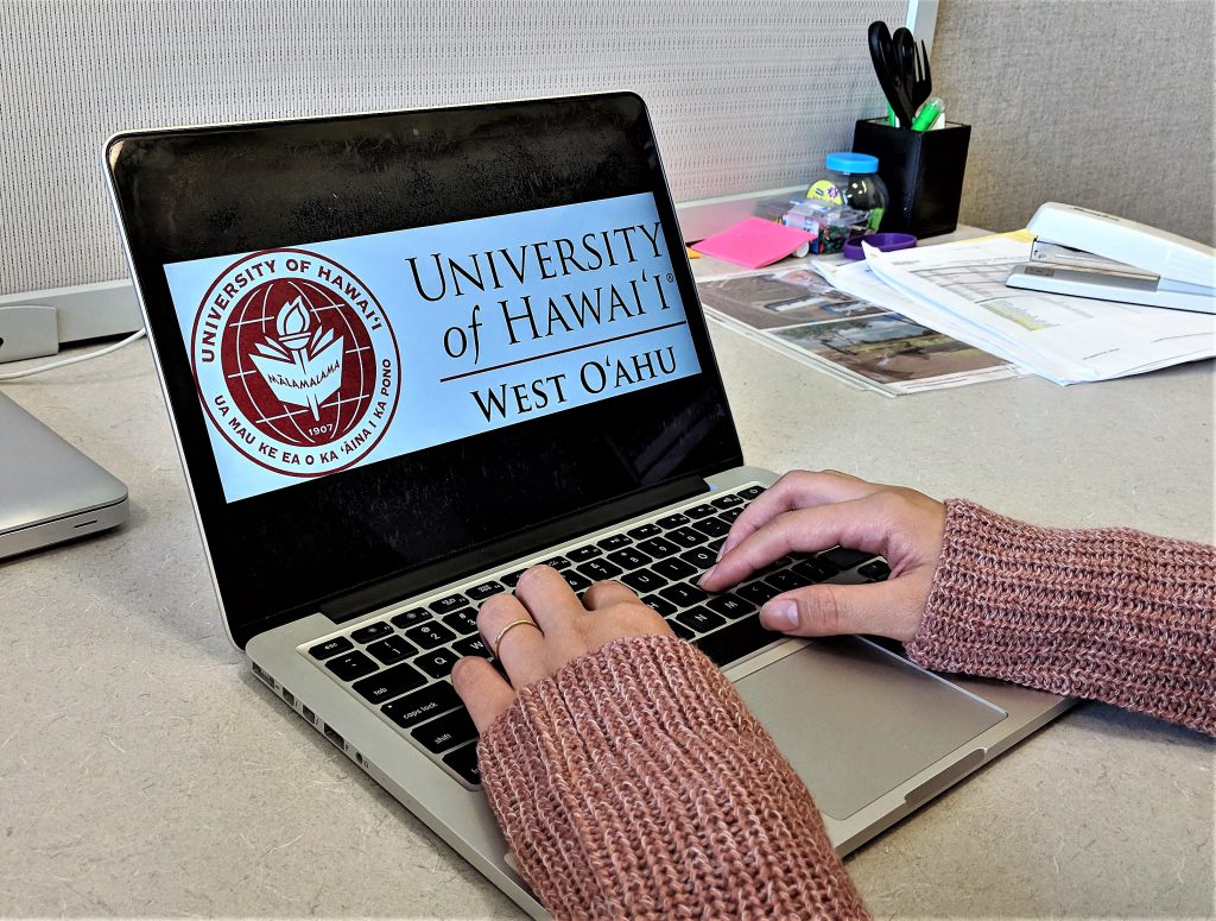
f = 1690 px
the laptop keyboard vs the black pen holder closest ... the laptop keyboard
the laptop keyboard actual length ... 213 millimeters
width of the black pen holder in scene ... 72 millimeters
